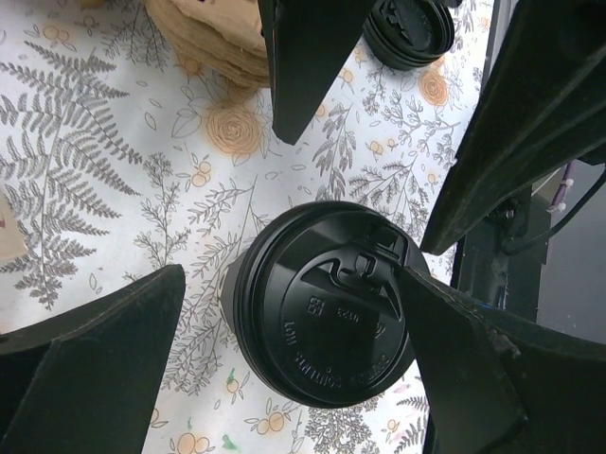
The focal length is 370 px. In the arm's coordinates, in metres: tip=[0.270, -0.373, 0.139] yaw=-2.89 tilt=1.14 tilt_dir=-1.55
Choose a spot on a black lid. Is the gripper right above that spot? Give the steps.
Black lid: pixel (320, 298)
Spot straight below the gripper: (292, 275)
Gap right in the picture ≈ 0.011 m
Gap up in the picture ≈ -0.009 m
Picture right, in the arm's axes = (cos(yaw), sin(yaw)) = (cos(-2.89), sin(-2.89)) = (-0.969, -0.249)
Picture up, in the arm's axes = (-sin(yaw), cos(yaw)) = (0.249, -0.969)
Move = gap right × picture right + gap up × picture up = 0.011 × (-0.969, -0.249) + (-0.009) × (0.249, -0.969) = (-0.013, 0.006) m
New position = tip + move = (0.270, -0.373) + (-0.013, 0.006) = (0.257, -0.367) m
Length of the move = √((-0.013)² + 0.006²) = 0.014 m
Lined up (within 0.02 m)? 0.014 < 0.02, so yes
